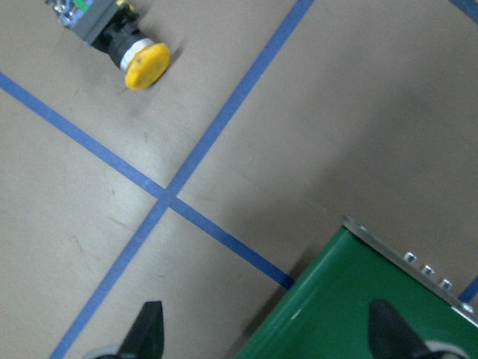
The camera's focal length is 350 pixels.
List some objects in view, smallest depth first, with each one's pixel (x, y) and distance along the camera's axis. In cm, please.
- green metal box: [326, 314]; 20.9 cm
- yellow push button switch: [150, 63]; 22.6 cm

